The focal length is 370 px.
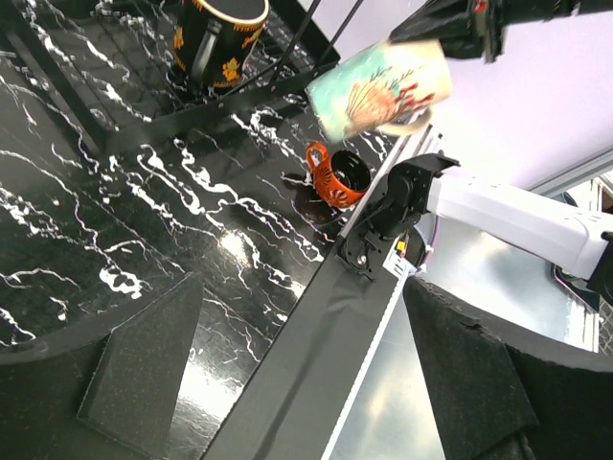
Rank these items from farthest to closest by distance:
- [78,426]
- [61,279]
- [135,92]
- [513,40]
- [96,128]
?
1. [513,40]
2. [135,92]
3. [96,128]
4. [61,279]
5. [78,426]

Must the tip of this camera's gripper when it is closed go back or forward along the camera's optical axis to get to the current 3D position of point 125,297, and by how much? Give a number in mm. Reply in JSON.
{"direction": "forward", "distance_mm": 253}

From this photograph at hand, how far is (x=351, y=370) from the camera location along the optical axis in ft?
1.601

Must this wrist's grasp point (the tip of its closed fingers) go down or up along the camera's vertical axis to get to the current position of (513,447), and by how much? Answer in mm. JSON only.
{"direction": "down", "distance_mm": 24}

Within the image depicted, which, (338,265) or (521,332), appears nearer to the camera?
(521,332)

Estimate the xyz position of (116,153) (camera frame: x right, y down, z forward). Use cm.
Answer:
(-23.2, -9.6, 44.8)

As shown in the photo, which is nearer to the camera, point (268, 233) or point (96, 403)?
point (96, 403)

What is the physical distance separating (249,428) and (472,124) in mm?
680

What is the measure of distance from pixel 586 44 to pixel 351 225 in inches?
18.14

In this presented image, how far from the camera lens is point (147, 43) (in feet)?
1.773

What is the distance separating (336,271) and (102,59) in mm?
431

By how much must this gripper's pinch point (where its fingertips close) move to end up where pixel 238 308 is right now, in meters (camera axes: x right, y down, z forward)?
(-0.083, 0.071, 0.305)

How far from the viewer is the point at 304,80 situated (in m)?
0.608

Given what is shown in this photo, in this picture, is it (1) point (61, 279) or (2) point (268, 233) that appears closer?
(1) point (61, 279)

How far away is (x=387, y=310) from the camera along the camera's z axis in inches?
21.73

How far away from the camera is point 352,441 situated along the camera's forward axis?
452 millimetres

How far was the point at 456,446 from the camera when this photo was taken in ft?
0.327

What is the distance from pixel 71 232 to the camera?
40.2 cm

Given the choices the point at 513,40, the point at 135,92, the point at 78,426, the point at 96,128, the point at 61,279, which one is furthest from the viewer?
the point at 513,40

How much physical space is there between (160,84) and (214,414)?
43.7cm

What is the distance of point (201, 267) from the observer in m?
0.453

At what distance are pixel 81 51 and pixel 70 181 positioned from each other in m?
0.196

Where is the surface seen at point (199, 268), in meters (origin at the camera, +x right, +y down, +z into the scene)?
(-0.131, 0.043, 0.451)

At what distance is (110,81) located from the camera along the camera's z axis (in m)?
0.490

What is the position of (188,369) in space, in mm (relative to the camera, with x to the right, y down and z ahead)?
(-130, 147, 403)

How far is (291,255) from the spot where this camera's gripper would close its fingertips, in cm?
36.8

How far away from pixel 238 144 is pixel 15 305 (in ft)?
1.082
